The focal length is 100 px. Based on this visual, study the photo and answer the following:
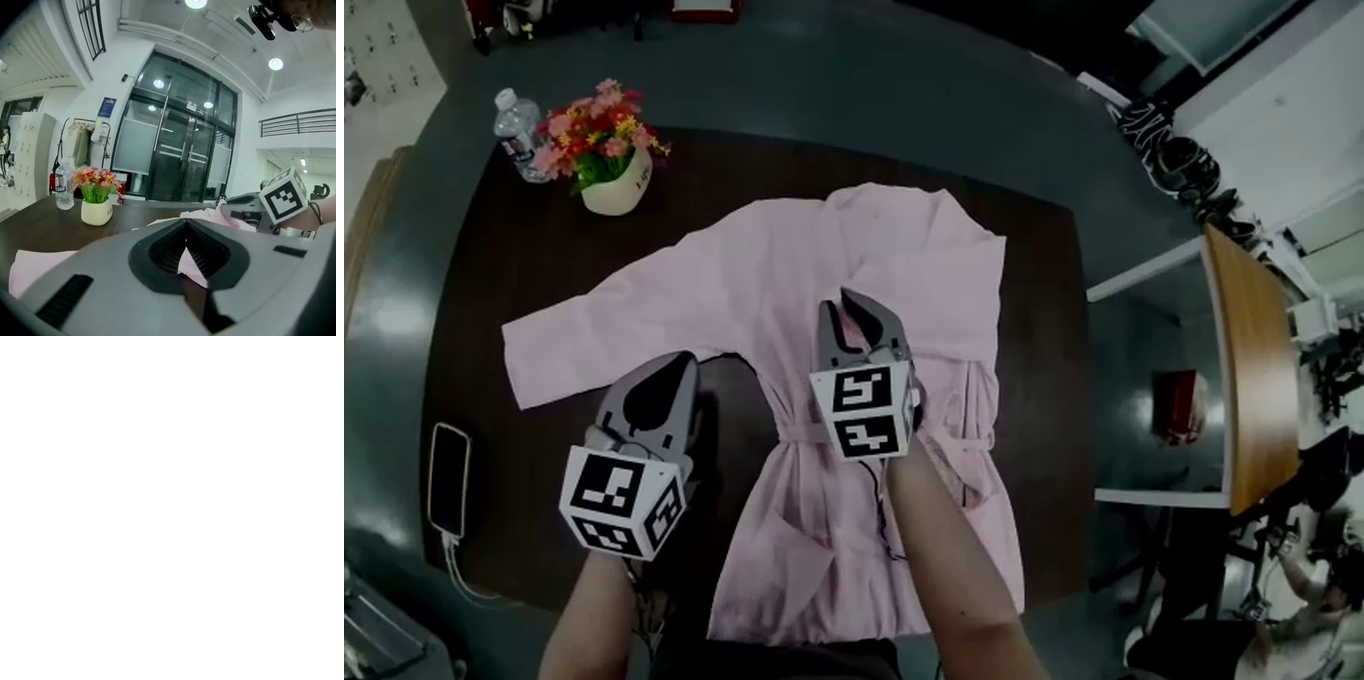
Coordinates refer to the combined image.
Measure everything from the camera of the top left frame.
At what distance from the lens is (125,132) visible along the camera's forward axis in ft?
7.37

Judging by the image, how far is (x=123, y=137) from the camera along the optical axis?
7.380ft

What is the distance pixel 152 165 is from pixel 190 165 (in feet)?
3.41

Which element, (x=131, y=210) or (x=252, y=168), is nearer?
(x=131, y=210)

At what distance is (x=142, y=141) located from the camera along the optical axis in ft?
7.74

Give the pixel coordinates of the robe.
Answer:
(38,269)

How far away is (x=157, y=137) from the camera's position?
91.55 inches

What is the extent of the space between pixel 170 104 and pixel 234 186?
3.14m

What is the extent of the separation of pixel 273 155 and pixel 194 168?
4.47m

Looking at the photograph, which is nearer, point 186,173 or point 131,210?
point 131,210

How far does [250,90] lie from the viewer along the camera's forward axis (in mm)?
2513

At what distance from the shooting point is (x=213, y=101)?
274.7cm

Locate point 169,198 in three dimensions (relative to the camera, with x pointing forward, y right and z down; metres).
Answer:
(2.596, 0.033, 0.799)

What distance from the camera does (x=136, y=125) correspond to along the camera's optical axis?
2.29 m

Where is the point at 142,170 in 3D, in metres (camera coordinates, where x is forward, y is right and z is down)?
(2.412, -0.631, 0.071)

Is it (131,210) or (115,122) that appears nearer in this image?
(131,210)

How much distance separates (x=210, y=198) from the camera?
295.2cm

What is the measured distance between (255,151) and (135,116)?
4.28 metres
